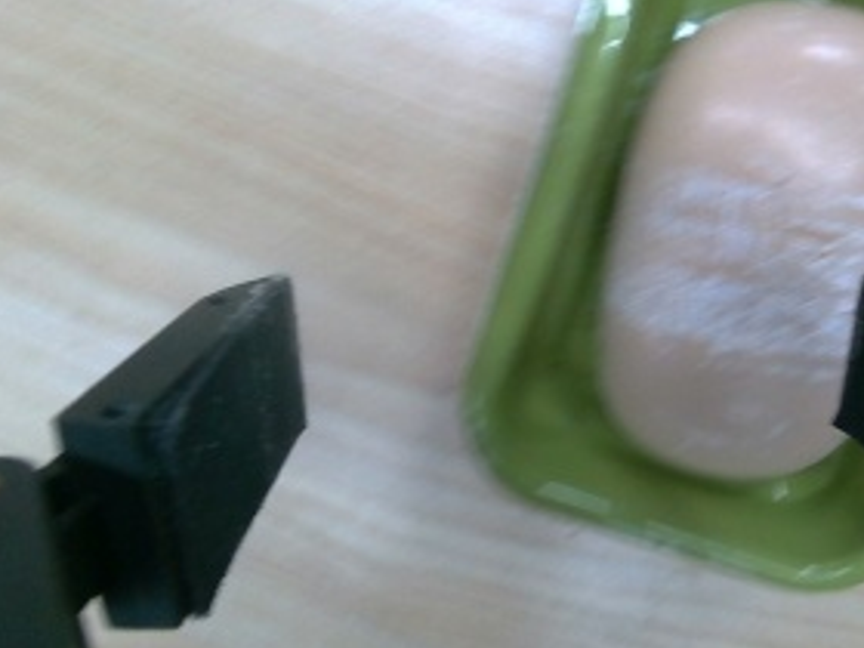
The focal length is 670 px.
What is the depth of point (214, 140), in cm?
15.6
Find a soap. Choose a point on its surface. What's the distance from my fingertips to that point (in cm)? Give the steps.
Where the fingertips would meet: pixel (588, 328), depth ~ 11.2 cm
Soap: pixel (785, 171), depth ~ 11.4 cm
Forward = object depth - fingertip depth = 11.4 - 11.2 = 0.2 cm
Right of the fingertips ~ 3.4 cm
Down from the fingertips ~ -2.7 cm
Straight-line distance = sqrt(forward**2 + right**2 + down**2) = sqrt(0.2**2 + 3.4**2 + (-2.7)**2) = 4.3 cm
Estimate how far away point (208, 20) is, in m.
0.150
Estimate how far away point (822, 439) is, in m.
0.125
